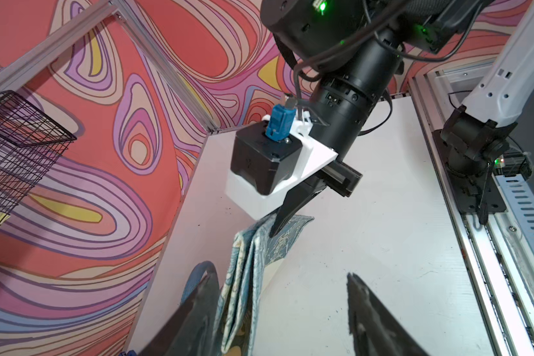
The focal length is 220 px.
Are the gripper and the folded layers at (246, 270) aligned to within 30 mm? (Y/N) N
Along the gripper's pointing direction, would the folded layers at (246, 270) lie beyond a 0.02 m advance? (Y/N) Y
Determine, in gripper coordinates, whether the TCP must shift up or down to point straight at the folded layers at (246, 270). down
